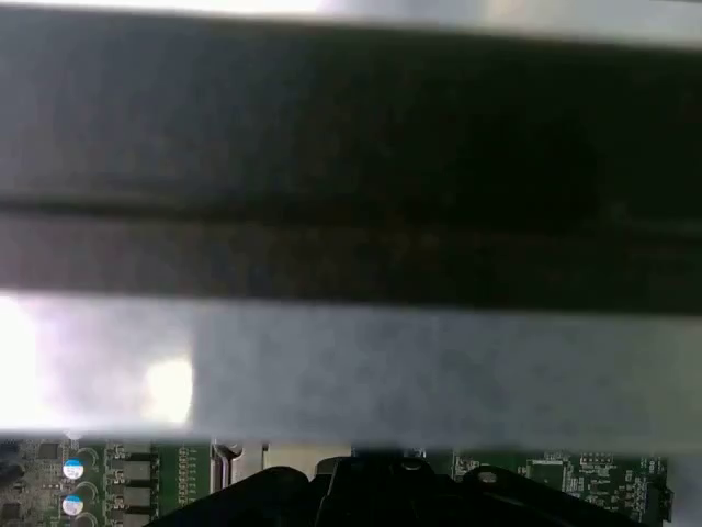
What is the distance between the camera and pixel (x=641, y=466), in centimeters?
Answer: Pixel (x=641, y=466) appears at a camera distance of 17.9 cm.
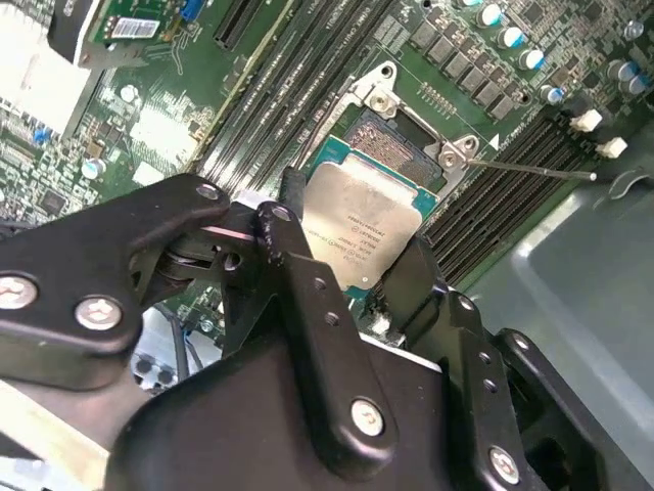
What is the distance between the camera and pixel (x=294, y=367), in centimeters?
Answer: Pixel (x=294, y=367) appears at a camera distance of 7.2 cm.
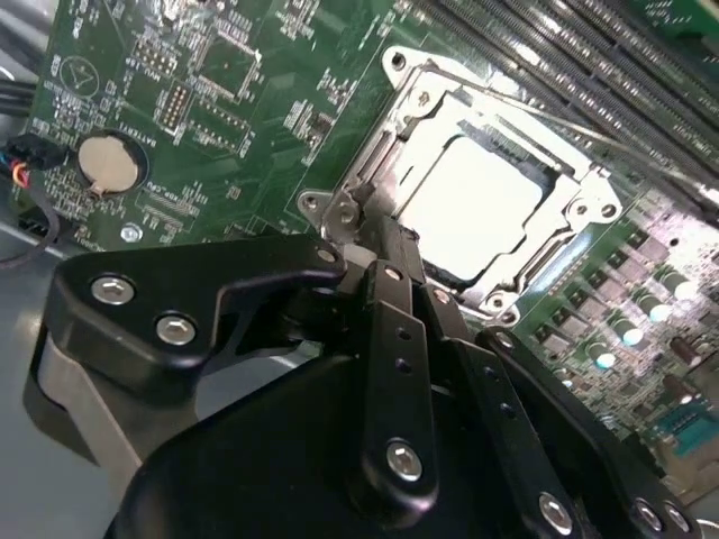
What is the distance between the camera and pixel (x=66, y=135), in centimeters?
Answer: Pixel (x=66, y=135) appears at a camera distance of 15.4 cm.
